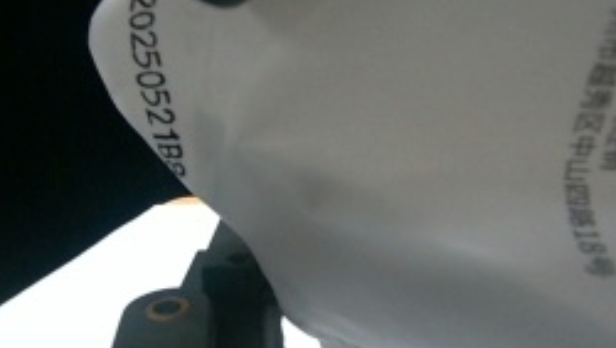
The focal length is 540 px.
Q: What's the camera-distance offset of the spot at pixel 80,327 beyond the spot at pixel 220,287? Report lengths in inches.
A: 11.2
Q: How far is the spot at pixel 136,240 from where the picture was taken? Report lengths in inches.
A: 19.6
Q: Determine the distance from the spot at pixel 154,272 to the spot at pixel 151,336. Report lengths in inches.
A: 14.8
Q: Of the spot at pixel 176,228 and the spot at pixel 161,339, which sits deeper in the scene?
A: spot at pixel 176,228
